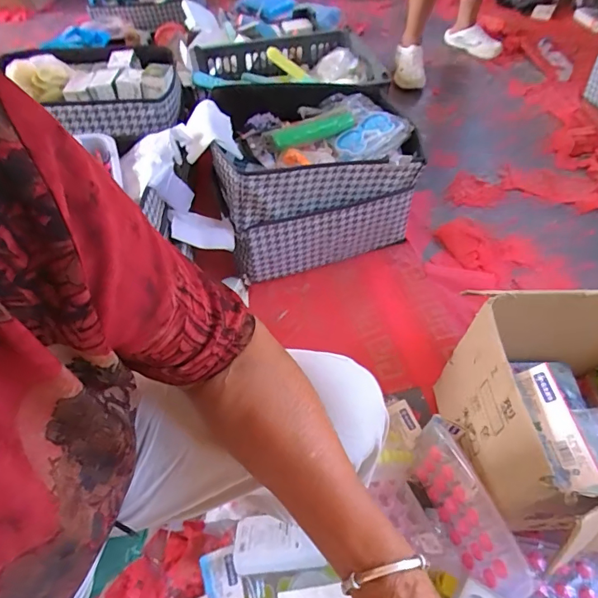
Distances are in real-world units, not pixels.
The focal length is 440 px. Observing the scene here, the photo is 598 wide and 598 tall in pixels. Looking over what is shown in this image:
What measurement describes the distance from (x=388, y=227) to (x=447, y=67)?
1.175m

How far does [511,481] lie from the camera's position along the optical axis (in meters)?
0.582

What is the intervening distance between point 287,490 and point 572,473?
0.378 m

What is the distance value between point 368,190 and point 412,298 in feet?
0.885

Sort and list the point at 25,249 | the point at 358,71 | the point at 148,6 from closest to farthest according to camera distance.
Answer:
the point at 25,249, the point at 358,71, the point at 148,6

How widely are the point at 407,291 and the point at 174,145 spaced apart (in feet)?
1.948

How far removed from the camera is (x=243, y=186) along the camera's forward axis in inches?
32.33

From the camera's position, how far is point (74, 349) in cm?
22.0

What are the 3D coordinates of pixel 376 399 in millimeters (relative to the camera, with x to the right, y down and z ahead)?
(68, 88, 388)

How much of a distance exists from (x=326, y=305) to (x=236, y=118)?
474 mm

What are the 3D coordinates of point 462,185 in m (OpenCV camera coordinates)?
(0.452, -0.313, 1.225)

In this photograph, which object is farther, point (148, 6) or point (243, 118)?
point (148, 6)

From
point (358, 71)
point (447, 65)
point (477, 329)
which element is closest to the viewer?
point (477, 329)

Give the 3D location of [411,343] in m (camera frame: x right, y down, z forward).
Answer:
(0.248, 0.098, 0.975)

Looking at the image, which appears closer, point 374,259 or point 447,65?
point 374,259

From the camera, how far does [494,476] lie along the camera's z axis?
62.3 cm

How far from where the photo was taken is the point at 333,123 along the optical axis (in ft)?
3.177

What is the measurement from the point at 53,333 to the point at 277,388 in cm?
15.6

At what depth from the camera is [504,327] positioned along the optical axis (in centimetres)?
71.5

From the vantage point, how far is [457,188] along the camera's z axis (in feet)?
4.033

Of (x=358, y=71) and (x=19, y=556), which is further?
(x=358, y=71)

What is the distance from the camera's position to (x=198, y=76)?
103.8 centimetres

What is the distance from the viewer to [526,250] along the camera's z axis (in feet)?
3.545
